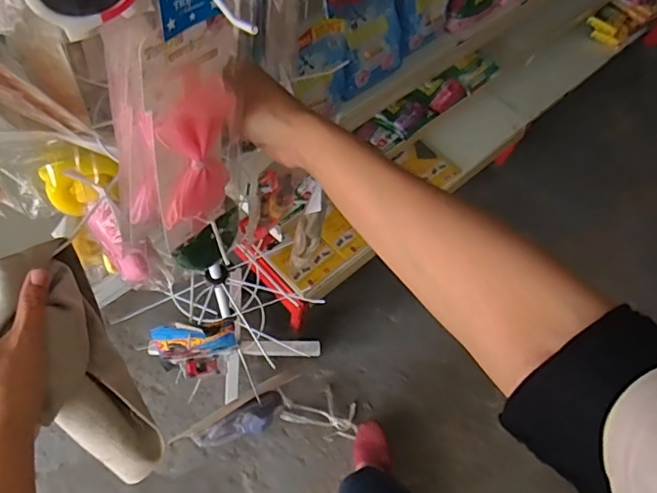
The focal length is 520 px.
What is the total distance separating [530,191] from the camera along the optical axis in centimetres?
191.5

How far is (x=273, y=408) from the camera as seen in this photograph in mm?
1200

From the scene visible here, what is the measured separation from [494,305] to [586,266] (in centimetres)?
201.7

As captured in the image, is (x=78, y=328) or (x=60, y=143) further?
(x=60, y=143)

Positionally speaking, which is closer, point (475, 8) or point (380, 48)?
point (380, 48)

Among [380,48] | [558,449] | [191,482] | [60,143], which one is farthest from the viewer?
[191,482]

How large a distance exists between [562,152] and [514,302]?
187.4 centimetres

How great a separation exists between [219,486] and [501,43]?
4.876ft

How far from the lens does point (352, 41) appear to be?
938 mm

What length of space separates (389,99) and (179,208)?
0.916m

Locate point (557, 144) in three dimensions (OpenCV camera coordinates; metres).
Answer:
(0.815, -0.366, 1.978)

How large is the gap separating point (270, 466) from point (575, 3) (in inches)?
65.98

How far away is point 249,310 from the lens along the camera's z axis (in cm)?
115.7

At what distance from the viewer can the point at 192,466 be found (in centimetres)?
127.2

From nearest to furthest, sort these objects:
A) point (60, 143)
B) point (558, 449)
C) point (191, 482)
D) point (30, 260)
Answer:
point (558, 449) → point (30, 260) → point (60, 143) → point (191, 482)

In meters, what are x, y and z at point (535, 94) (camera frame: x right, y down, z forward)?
(0.655, -0.486, 1.750)

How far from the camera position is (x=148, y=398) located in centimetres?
137.0

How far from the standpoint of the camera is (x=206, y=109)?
1.158 ft

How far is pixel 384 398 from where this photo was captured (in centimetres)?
143.3

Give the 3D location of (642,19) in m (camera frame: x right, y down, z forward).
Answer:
(1.085, -0.791, 1.955)

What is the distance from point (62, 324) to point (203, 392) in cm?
103.5

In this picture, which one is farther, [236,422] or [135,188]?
[236,422]

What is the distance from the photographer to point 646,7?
6.357 ft
